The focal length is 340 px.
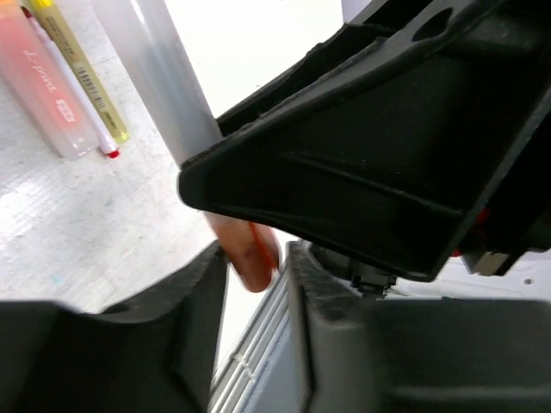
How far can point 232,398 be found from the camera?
0.41 meters

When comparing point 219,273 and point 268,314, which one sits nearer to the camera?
point 219,273

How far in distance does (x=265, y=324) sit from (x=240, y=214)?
1.283 feet

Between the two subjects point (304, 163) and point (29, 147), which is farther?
point (29, 147)

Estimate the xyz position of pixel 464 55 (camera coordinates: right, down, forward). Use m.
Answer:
(0.039, -0.031, 0.067)

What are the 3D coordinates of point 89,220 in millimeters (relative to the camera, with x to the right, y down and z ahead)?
(-116, 7, 218)

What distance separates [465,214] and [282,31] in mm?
375

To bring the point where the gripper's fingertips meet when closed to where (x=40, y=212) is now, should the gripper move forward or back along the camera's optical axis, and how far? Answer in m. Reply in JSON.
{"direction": "forward", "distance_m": 0.042}

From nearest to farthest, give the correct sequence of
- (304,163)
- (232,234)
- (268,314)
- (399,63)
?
1. (399,63)
2. (304,163)
3. (232,234)
4. (268,314)

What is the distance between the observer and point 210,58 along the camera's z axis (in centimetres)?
29.5

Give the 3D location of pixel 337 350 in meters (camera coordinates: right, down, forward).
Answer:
(0.012, 0.025, 0.060)

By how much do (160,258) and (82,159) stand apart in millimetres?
102

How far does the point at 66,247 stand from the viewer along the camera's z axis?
0.21m

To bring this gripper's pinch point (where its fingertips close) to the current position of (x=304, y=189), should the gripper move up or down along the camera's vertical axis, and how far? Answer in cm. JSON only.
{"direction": "up", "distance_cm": 2.2}

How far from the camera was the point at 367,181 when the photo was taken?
0.09 meters

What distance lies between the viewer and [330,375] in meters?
0.07

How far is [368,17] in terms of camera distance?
102mm

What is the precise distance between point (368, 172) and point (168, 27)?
6.4cm

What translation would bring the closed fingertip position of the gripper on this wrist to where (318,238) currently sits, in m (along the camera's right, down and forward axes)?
(0.020, -0.008, -0.049)

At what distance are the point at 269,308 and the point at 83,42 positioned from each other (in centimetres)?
37.3

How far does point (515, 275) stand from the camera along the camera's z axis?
37.2 cm

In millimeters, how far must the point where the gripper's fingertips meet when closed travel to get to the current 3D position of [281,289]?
353

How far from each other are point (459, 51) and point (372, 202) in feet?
0.13

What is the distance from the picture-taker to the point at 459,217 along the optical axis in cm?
8.2

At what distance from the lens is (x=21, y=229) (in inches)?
7.26

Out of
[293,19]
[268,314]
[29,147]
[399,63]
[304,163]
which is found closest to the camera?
[399,63]

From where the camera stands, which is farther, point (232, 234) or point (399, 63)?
point (232, 234)
